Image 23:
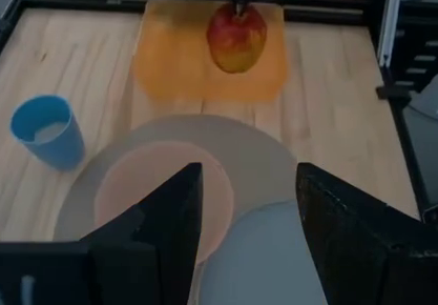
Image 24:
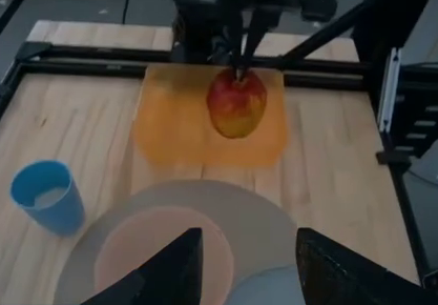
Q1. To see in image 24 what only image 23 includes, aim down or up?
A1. Down

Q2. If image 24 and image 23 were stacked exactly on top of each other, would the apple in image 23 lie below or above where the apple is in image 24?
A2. Above

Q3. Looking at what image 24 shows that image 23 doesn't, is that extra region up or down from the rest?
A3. Up

